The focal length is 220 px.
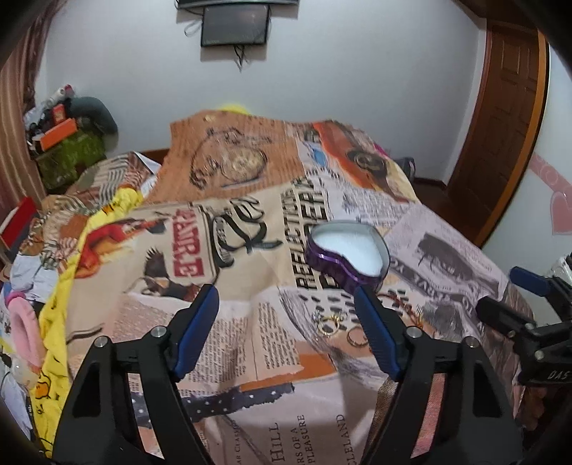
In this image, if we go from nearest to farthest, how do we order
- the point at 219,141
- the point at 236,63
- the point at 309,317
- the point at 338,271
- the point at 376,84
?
1. the point at 309,317
2. the point at 338,271
3. the point at 219,141
4. the point at 236,63
5. the point at 376,84

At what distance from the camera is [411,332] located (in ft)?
0.223

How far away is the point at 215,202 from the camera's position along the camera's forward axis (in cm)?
46.5

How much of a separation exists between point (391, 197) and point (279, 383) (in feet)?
1.258

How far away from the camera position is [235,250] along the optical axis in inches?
10.89

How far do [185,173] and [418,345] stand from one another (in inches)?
23.68

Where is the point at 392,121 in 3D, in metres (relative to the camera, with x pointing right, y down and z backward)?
(0.827, -0.848, -1.421)

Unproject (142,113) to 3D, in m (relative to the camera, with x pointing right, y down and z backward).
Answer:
(-0.984, -0.795, -1.103)

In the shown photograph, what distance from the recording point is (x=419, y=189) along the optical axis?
1.816m

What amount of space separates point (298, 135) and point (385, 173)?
350 millimetres

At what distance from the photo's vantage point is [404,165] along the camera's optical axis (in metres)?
1.436

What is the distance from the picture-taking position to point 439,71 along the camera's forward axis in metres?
1.088

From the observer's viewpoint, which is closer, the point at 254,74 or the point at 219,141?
the point at 219,141

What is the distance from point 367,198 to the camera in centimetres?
38.3

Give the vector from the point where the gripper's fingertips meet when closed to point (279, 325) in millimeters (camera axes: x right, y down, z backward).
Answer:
(-6, 49, -50)

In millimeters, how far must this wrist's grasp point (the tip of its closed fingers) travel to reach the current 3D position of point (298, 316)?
76

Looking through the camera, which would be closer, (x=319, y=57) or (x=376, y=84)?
(x=319, y=57)

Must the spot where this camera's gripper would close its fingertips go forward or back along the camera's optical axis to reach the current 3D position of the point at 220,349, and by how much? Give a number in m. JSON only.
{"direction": "forward", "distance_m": 0.038}

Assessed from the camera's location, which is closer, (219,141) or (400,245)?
(400,245)

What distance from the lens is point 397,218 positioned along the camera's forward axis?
0.349 metres

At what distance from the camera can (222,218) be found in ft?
1.029

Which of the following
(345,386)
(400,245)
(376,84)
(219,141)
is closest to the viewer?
(345,386)

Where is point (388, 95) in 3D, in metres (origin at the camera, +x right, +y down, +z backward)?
(0.753, -0.995, -1.272)

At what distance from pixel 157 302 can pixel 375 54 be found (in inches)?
67.14

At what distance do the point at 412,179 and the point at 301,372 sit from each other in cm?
168.7

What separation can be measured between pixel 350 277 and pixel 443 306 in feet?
0.412

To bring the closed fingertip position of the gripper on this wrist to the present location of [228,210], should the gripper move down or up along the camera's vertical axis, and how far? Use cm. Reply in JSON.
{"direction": "up", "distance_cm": 6.5}
